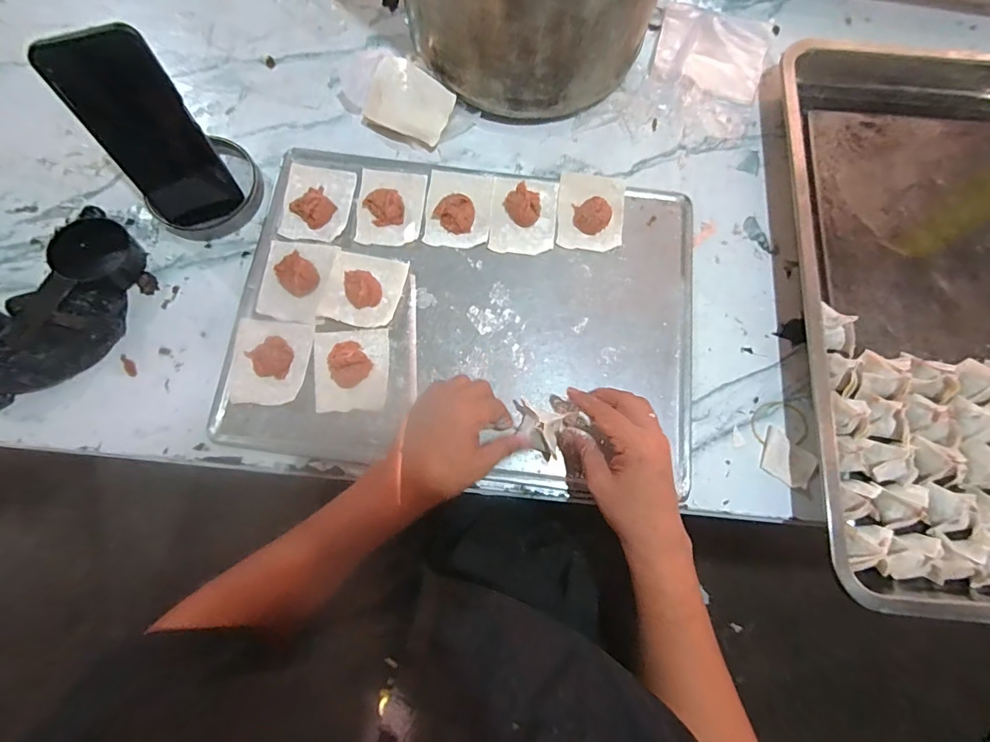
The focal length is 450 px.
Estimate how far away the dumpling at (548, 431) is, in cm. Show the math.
Edge pixels: (550, 396), (550, 460)
Actual span across the line of sight ≈ 5.8 cm
Span in the image = 460 - 396 = 64 px
Distance = focal length * actual span / span in the image = 450 * 5.8 / 64 = 40.8 cm
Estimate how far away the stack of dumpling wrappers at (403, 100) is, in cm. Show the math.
Edge pixels: (370, 81), (450, 114)
Actual span across the line of sight ≈ 9.7 cm
Span in the image = sqrt((450 - 370)^2 + (114 - 81)^2) = 87 px
Distance = focal length * actual span / span in the image = 450 * 9.7 / 87 = 50.2 cm
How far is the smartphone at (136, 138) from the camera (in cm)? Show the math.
Edge pixels: (62, 34), (222, 224)
Actual span across the line of sight ≈ 22.6 cm
Span in the image = sqrt((222 - 62)^2 + (224 - 34)^2) = 248 px
Distance = focal length * actual span / span in the image = 450 * 22.6 / 248 = 41.0 cm
